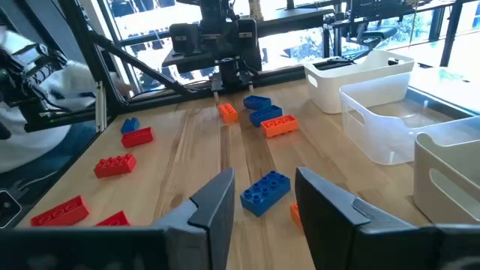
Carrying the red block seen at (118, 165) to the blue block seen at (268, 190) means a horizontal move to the right in the frame.
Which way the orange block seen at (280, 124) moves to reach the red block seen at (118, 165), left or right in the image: left.
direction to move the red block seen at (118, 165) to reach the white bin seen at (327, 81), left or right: right
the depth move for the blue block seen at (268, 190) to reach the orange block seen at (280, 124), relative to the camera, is farther
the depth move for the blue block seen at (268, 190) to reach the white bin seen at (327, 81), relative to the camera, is farther
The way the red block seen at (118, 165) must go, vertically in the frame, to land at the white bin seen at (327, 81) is up.
